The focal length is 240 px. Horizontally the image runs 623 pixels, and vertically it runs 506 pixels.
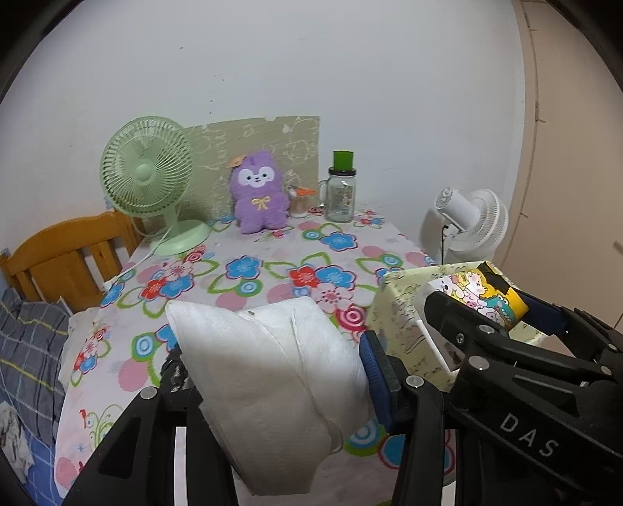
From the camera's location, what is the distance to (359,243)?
534 millimetres

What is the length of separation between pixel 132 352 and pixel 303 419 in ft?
1.13

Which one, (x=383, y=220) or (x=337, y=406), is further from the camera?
(x=383, y=220)

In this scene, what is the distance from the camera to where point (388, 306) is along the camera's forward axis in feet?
0.83

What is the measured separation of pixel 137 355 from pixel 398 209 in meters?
0.87

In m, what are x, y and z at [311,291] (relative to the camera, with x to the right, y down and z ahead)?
(-0.005, 0.032, 0.395)

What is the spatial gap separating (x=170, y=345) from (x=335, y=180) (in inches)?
20.16

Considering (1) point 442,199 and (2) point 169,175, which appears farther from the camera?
(1) point 442,199

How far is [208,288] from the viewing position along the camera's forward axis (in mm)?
399

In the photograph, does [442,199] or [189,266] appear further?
[442,199]

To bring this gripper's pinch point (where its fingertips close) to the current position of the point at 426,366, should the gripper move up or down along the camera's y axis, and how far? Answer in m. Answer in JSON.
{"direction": "down", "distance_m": 0.046}

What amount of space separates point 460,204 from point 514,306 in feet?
2.32

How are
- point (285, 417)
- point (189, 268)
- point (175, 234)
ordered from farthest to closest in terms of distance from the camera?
point (175, 234) > point (189, 268) > point (285, 417)

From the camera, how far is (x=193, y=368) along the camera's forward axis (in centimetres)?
5.8

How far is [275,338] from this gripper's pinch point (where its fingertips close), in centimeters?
5.2

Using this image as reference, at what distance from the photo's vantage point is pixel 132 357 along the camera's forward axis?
26.1cm

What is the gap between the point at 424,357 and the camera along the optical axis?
181 millimetres

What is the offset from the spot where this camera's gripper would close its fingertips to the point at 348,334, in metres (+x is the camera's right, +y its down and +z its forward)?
(0.047, 0.051, 0.191)

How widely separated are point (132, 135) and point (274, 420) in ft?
1.69

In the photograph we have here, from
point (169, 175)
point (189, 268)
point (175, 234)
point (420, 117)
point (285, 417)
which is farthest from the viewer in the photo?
point (420, 117)

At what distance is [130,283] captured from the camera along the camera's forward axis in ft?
1.32

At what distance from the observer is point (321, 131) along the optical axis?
609 millimetres

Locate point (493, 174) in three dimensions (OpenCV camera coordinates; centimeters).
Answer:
(84.8, -46.5, 83.3)

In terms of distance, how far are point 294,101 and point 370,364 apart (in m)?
0.69

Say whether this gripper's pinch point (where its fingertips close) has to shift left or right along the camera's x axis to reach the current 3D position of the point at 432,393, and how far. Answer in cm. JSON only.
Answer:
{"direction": "right", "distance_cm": 4.1}

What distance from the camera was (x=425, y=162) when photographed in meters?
0.74

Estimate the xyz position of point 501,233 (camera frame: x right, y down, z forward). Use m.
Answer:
(0.615, -0.128, 0.606)
